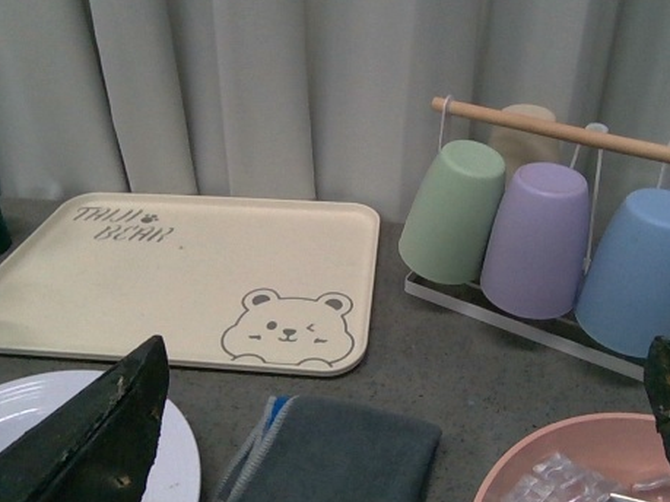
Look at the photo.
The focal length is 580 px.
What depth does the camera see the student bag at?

Can't see any student bag

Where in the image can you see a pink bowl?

[521, 448]

